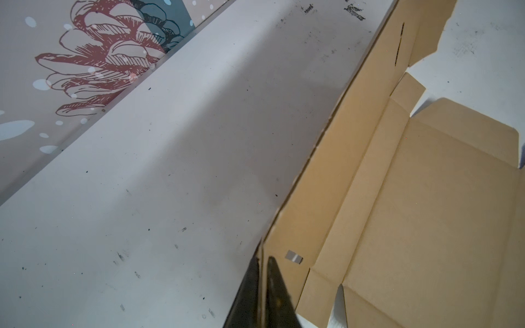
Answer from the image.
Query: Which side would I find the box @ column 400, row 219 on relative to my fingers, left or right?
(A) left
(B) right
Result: (B)
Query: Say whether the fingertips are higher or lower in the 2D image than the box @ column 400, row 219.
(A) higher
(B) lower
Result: (B)
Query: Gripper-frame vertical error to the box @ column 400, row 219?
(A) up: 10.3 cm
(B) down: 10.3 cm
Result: (B)
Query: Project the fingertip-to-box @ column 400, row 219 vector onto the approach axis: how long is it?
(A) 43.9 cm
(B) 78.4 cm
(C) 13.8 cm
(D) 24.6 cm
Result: (C)
